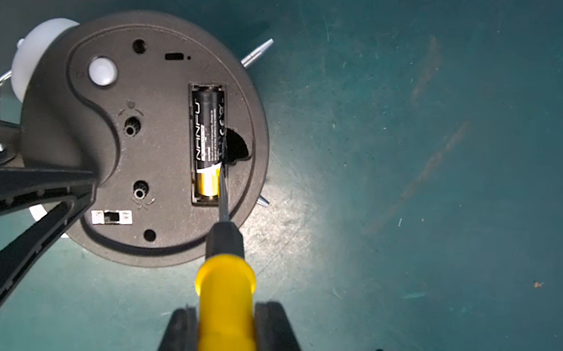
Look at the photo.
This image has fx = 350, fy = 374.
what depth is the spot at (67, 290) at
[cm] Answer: 23.2 cm
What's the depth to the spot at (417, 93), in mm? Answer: 220 mm
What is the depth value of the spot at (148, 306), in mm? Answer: 243 mm
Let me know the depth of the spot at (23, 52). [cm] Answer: 14.2 cm
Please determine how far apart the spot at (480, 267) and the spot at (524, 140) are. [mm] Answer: 80 mm
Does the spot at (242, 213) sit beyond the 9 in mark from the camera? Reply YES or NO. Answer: NO
